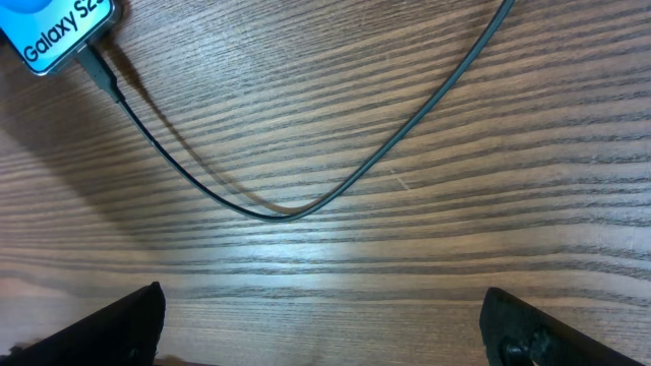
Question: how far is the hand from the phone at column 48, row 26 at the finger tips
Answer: Approximately 8.8 in

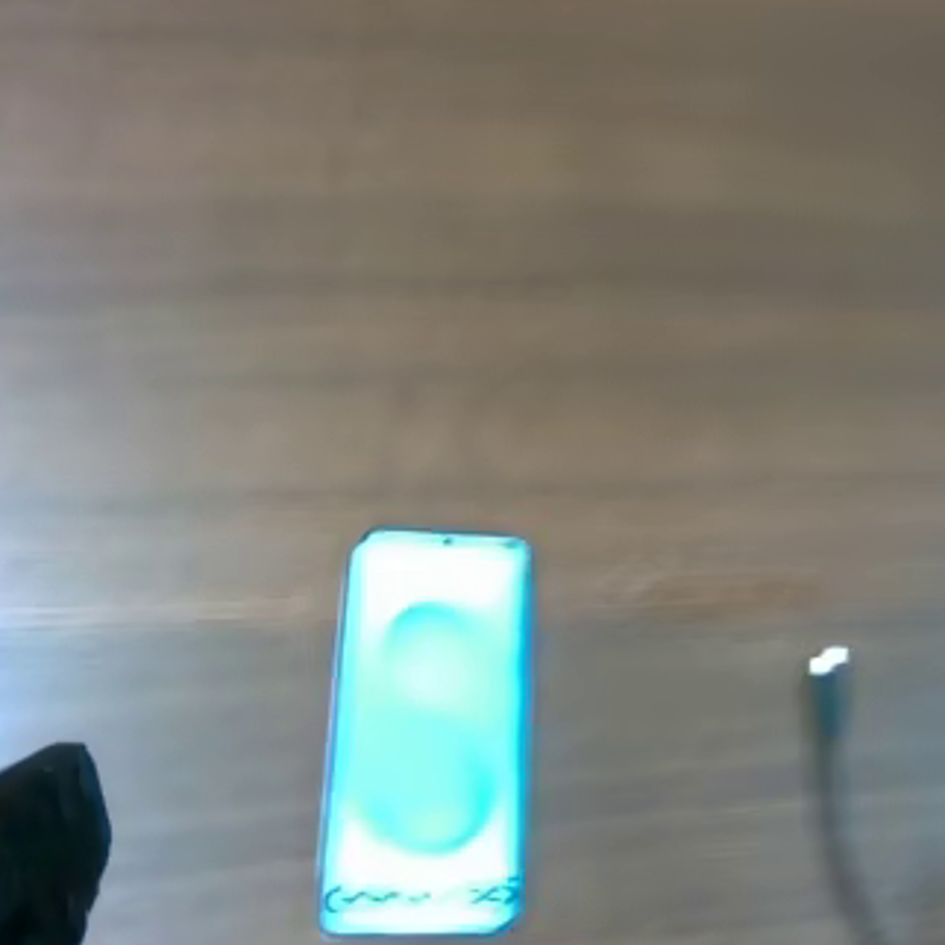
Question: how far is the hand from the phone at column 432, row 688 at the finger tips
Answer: Approximately 11.1 in

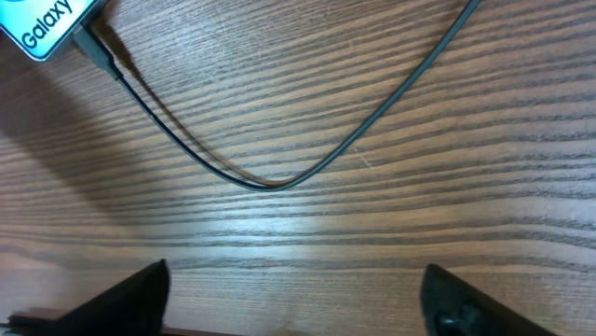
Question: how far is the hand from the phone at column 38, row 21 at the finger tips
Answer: Approximately 8.9 in

